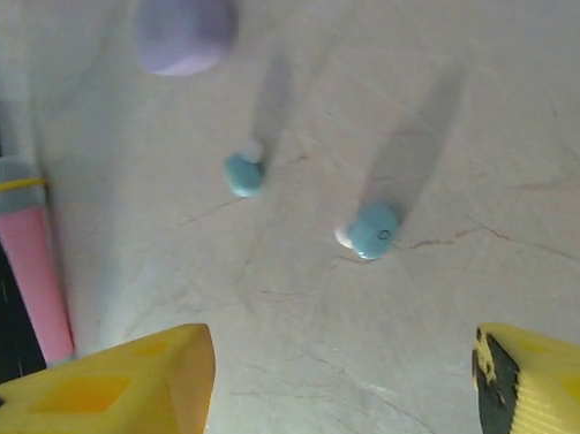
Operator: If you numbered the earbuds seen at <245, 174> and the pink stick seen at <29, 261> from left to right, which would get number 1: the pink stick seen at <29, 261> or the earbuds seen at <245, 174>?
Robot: The pink stick
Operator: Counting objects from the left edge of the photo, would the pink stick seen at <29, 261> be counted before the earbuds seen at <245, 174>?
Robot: Yes
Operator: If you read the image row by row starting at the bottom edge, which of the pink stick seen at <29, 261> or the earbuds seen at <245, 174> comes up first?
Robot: The pink stick
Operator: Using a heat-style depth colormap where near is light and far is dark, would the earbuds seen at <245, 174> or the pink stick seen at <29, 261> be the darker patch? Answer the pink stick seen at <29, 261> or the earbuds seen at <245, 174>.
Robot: The pink stick
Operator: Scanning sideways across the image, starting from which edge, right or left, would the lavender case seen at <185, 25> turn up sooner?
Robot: Left
